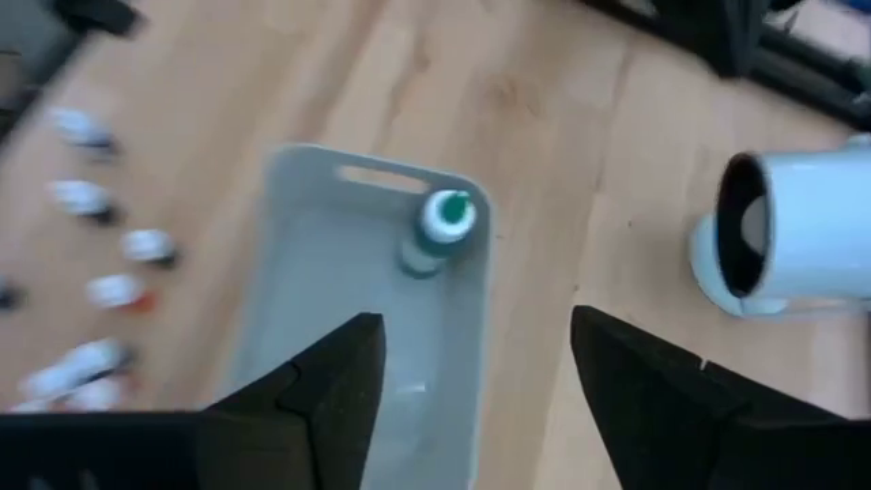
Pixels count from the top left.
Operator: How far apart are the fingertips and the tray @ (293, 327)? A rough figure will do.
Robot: 23 centimetres
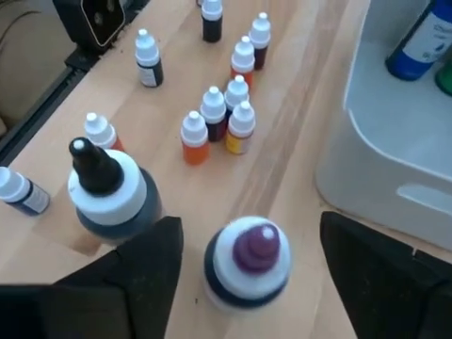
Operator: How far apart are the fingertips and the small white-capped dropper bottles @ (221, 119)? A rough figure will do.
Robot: 12 centimetres
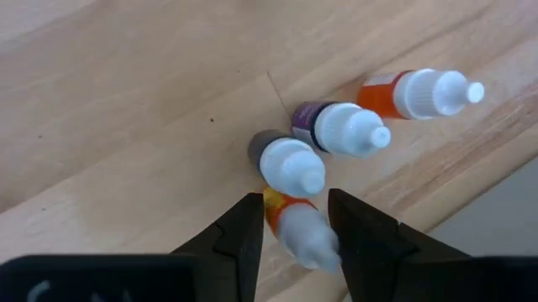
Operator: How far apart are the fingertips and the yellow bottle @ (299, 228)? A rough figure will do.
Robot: 2 centimetres
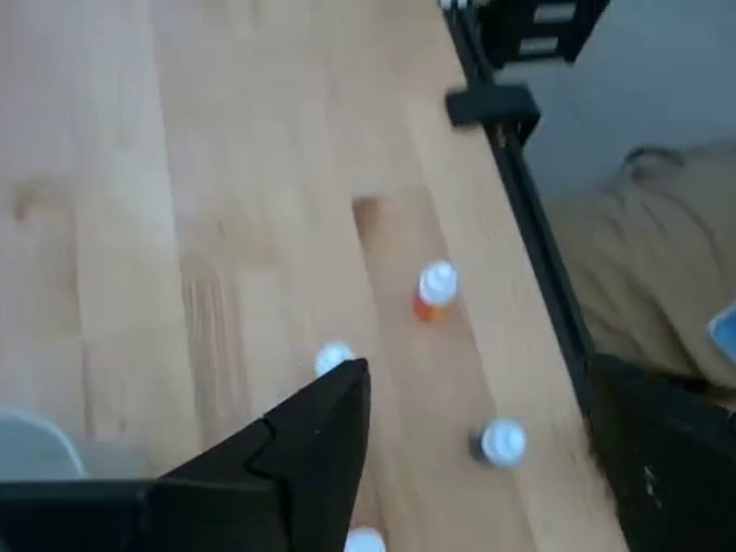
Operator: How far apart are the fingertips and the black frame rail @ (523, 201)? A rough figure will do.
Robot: 21 centimetres
